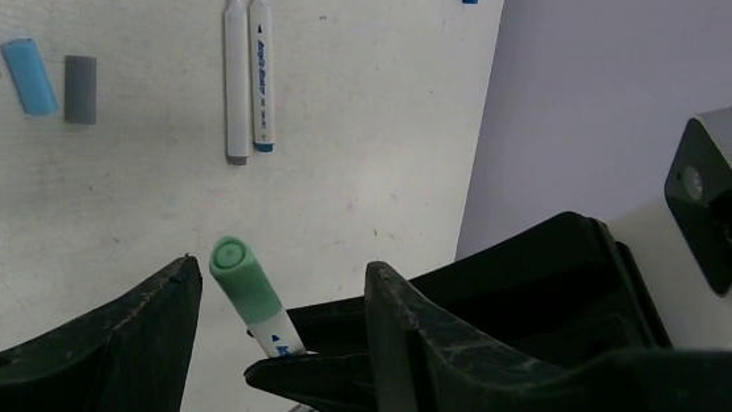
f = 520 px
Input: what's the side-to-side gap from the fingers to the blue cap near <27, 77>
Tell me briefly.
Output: From here, 10.8 cm left.
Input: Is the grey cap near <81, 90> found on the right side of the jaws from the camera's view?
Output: nope
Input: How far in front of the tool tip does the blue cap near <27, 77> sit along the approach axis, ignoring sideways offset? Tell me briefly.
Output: 9.7 cm more.
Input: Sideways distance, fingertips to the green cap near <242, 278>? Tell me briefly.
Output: Something like 1.0 cm left.
